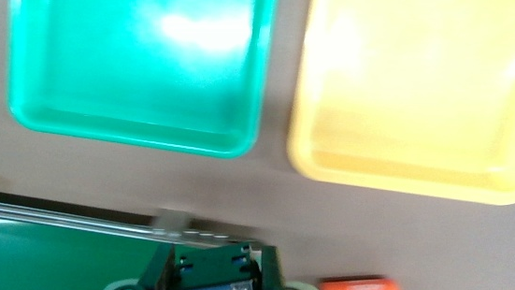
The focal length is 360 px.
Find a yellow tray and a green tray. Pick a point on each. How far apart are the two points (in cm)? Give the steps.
Yellow tray: at (419, 95), depth ≈ 38.1 cm
Green tray: at (142, 7), depth ≈ 36.7 cm
Offset in the image plane ≈ 30.2 cm
Depth offset = 38.1 - 36.7 = 1.4 cm
Straight-line distance = sqrt(offset in the image plane^2 + depth offset^2) = sqrt(30.2^2 + 1.4^2) = 30.2 cm
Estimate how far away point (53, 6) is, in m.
0.37
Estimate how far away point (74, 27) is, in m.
0.37
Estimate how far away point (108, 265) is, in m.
0.35
